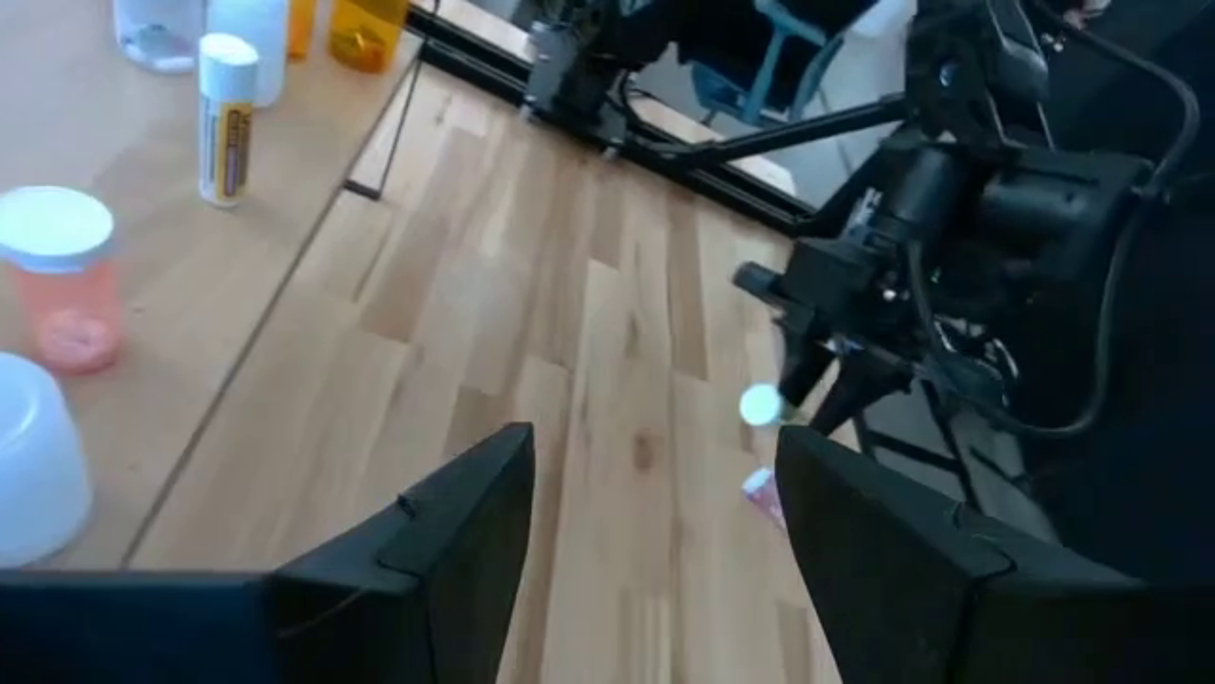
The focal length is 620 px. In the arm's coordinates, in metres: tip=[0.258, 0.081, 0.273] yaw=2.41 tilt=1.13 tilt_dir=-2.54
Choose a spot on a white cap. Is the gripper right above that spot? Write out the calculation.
White cap: at (57, 225)
Going straight down, the gripper lands: below the picture
Error right in the picture ≈ -0.142 m
Error up in the picture ≈ 0.076 m
Picture right, in the arm's axes = (cos(yaw), sin(yaw)) = (cos(2.41), sin(2.41)) = (-0.744, 0.668)
Picture up, in the arm's axes = (-sin(yaw), cos(yaw)) = (-0.668, -0.744)
Move = error right × picture right + error up × picture up = -0.142 × (-0.744, 0.668) + 0.076 × (-0.668, -0.744) = (0.055, -0.151) m
Goal = tip + move = (0.258, 0.081) + (0.055, -0.151) = (0.313, -0.070) m
Distance to move = √(0.055² + (-0.151)²) = 0.161 m
Lined up (within 0.02 m)? 0.161 ≥ 0.02, so no
